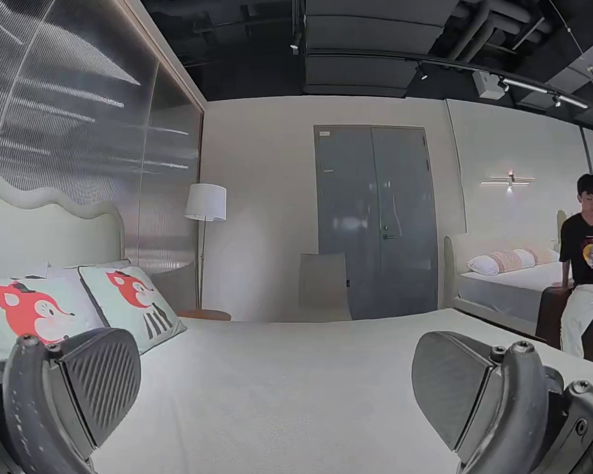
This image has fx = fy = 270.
For point [409, 178] and point [91, 170], which is farther from the camera?
Answer:
Point [409, 178] is farther.
How far back is point [284, 298] relative to point [383, 45], as seen by the camera (centimetres)?
Answer:
Point [284, 298] is farther by 87 cm.
Say the depth of point [294, 226]. (Unit: centimetres)
Answer:
The depth is 297 cm.
Judging from the image, how far is point [246, 184] from point [294, 226] (centimetres)?
Answer:
Looks like 74 cm.
What's the distance to point [96, 260] from the camera position (centimetres)?
Answer:
Point [96, 260] sits about 114 cm away.
Q: distance between point [91, 170] and point [409, 178] (centimetres)?
Answer:
~313 cm
